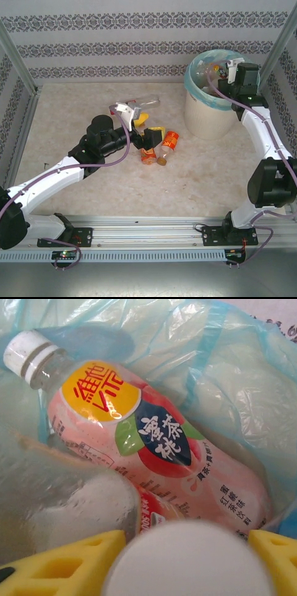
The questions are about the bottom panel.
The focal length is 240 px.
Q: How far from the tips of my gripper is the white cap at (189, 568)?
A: Around 27 millimeters.
